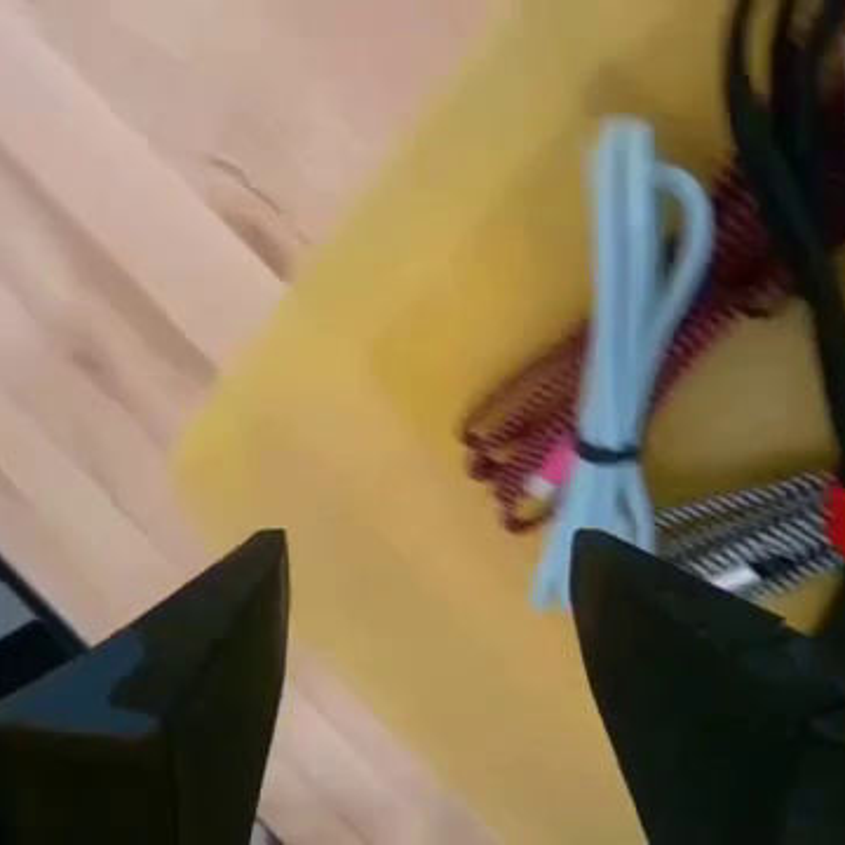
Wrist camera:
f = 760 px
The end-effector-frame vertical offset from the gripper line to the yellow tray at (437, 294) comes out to 2.1 cm up.
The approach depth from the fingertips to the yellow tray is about 9.0 cm.
